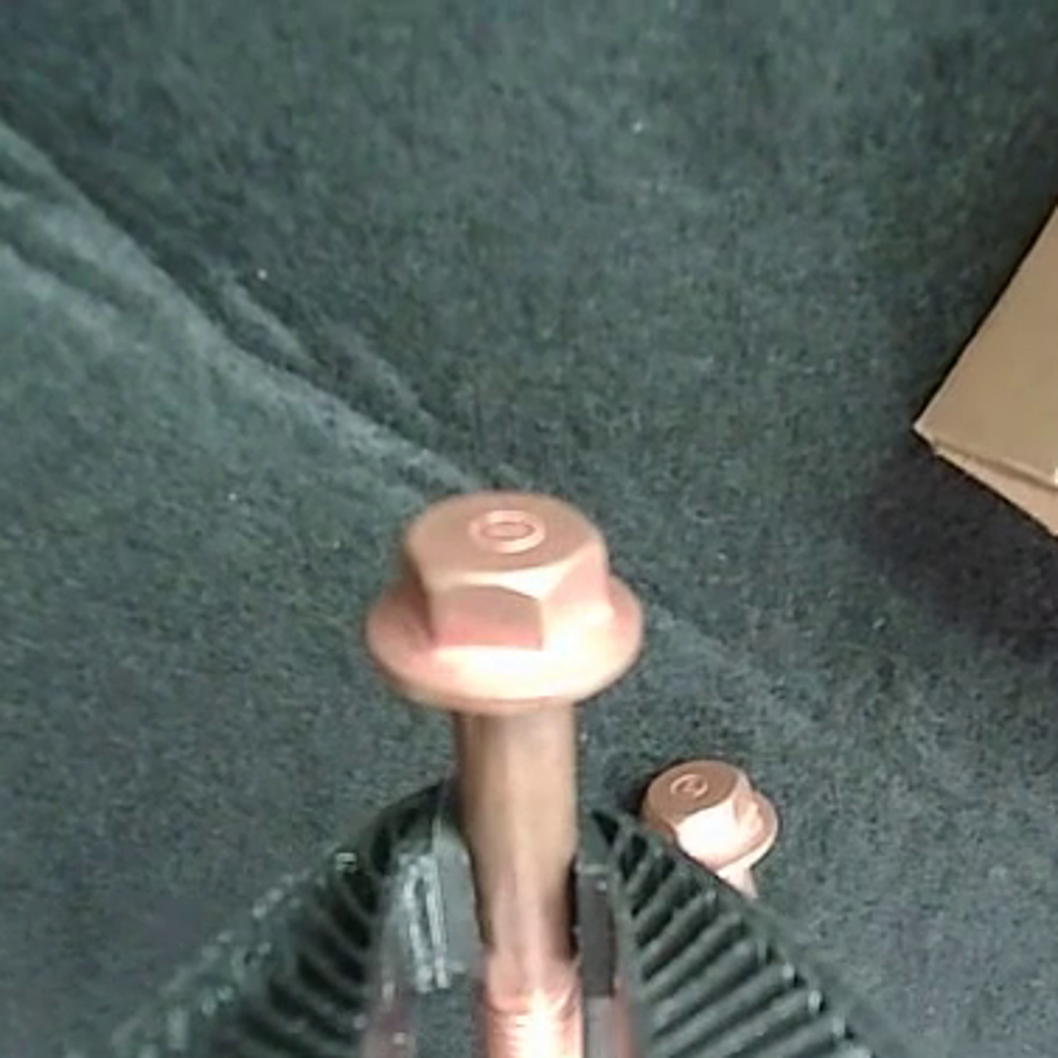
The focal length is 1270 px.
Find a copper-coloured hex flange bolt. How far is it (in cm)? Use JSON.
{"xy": [702, 801], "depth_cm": 16.6}
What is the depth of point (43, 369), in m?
0.145
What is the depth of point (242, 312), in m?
0.146
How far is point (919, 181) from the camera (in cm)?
15.3
